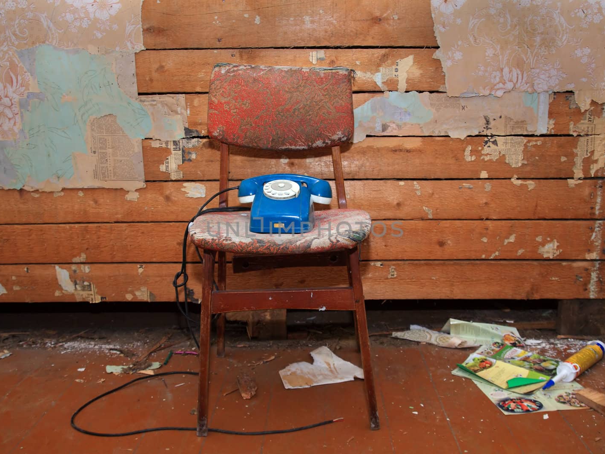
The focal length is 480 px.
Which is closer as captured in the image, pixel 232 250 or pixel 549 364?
pixel 232 250

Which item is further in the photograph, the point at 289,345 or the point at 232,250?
the point at 289,345

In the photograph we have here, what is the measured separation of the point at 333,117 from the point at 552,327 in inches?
47.3

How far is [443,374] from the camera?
155 centimetres

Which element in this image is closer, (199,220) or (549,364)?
(199,220)

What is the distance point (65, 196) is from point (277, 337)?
917 millimetres

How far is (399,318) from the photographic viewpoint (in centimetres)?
203

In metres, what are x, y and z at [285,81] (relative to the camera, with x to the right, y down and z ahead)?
(-0.05, -0.43, 1.44)

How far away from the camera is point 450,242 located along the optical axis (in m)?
1.74

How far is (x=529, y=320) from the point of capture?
1.97 m

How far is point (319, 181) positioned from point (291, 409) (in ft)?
2.13

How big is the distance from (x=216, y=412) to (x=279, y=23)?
124 cm

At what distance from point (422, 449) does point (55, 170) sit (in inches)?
57.6

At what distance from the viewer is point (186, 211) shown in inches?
67.6

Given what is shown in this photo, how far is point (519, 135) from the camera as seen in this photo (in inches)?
65.8

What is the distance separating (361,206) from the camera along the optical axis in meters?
1.71

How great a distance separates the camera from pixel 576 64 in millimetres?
1612

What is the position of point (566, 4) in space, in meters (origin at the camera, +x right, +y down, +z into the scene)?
(0.86, -0.73, 1.58)

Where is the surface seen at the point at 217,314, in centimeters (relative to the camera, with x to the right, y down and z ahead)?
(-31, 32, 176)

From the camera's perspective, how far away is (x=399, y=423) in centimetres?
130

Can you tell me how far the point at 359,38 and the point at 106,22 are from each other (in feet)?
2.75
